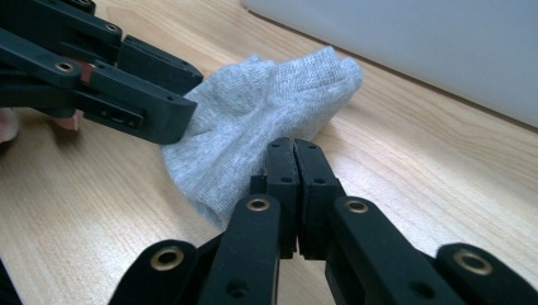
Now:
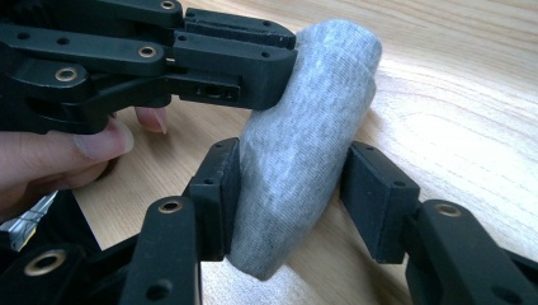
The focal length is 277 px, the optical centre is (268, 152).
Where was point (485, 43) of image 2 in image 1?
[382, 109]
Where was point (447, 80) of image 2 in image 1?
[355, 130]
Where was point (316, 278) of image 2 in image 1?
hidden
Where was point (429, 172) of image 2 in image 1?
hidden
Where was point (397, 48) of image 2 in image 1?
hidden
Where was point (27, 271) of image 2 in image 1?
on the gripper
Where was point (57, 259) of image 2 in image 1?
on the gripper
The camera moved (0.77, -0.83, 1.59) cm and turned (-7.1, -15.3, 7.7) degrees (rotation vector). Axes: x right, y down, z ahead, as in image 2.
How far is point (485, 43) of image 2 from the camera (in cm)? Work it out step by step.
Same point in image 1: (382, 109)
Lens distortion: small
Without the rotation = (382, 109) rotated by (7.1, 15.3, -7.7) degrees = (477, 39)
Disparity in x = 477 − 485 = -8 px, too small to triangulate
Depth by eye ≈ 11.2 cm
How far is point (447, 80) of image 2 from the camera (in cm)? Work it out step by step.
Same point in image 1: (355, 130)
Lens distortion: small
Without the rotation = (355, 130) rotated by (7.1, 15.3, -7.7) degrees = (442, 71)
Disparity in y = 71 − 80 = -9 px, too small to triangulate
Depth by eye ≈ 11.2 cm
